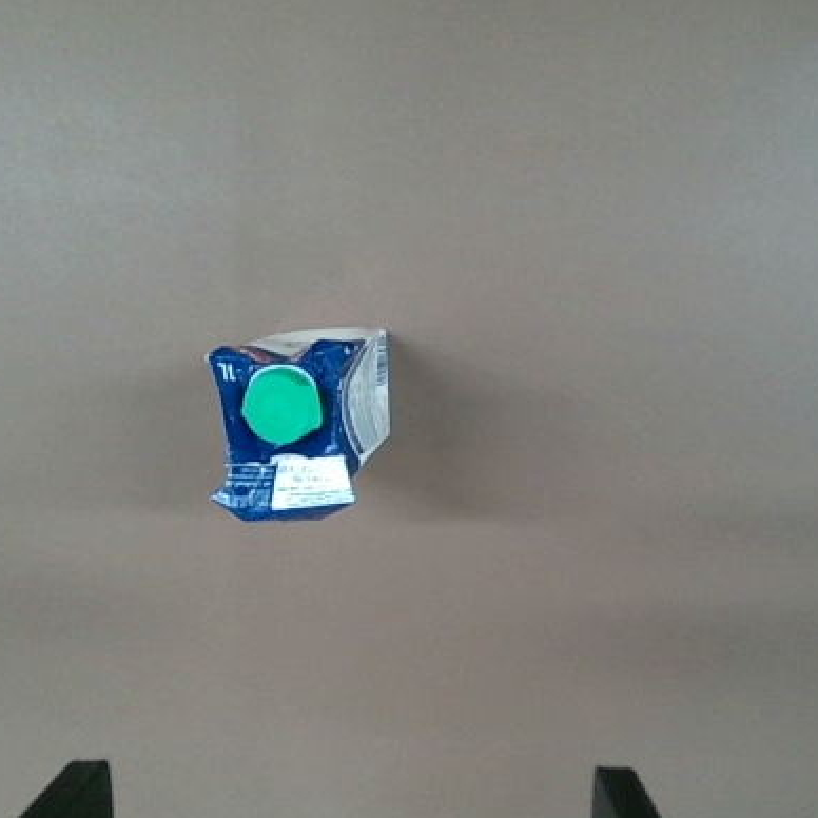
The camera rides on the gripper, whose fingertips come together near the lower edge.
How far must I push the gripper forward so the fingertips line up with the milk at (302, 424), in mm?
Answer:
191 millimetres
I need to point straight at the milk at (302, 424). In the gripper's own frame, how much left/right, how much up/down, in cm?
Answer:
left: 3.5 centimetres, then up: 6.6 centimetres
